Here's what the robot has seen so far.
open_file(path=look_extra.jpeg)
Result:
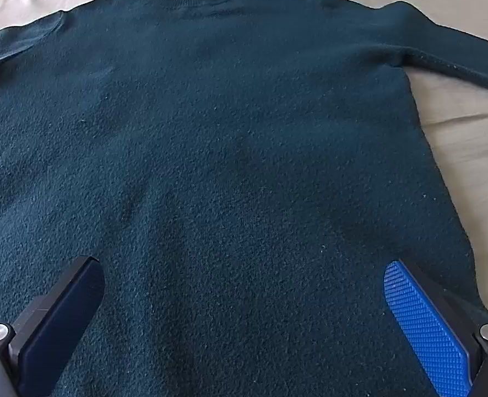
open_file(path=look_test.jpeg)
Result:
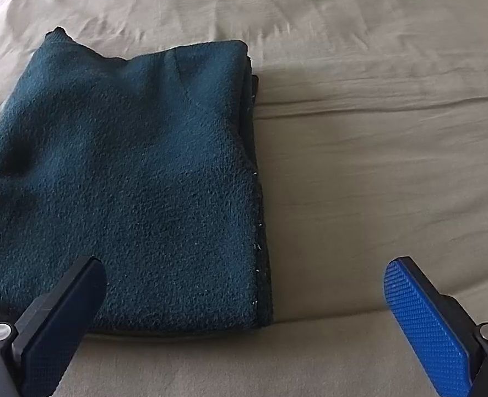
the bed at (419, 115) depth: 264mm
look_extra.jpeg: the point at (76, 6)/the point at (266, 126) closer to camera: The point at (266, 126)
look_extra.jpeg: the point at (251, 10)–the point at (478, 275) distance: 325mm
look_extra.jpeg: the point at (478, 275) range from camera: 160mm
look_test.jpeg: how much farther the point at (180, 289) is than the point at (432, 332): 98mm
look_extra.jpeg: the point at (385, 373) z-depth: 140mm
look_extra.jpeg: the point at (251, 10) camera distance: 327mm
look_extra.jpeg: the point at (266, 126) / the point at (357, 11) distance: 229mm
